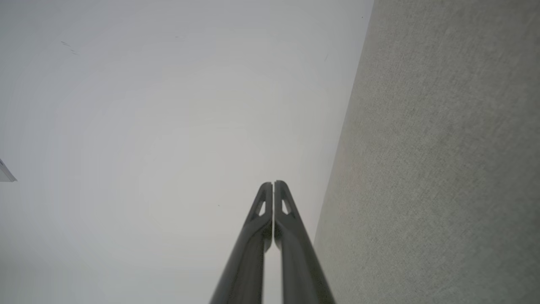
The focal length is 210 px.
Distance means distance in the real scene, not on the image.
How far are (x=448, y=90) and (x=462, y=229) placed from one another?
103 mm

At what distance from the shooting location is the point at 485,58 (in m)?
0.123

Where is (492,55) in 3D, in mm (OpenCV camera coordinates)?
(136, -58, 118)

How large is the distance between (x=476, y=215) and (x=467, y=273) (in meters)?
0.043

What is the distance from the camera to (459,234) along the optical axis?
143 millimetres

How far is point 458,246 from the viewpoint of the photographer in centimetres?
14.4

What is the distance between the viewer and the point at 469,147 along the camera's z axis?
13.6 cm

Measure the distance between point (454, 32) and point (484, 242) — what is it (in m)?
0.147

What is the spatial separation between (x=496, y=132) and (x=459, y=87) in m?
0.042

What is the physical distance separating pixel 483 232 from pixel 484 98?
85 millimetres

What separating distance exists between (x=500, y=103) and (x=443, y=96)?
4.6 cm

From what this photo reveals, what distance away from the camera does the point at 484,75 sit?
12.4 cm

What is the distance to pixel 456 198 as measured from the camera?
0.147 metres

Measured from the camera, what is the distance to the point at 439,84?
0.162 metres

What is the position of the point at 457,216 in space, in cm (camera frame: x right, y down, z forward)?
(13.7, 4.7, 14.5)

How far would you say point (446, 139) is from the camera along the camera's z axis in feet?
0.511

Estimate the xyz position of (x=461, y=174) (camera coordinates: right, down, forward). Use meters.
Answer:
(0.136, 0.016, 0.143)

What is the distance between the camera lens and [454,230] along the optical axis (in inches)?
5.81
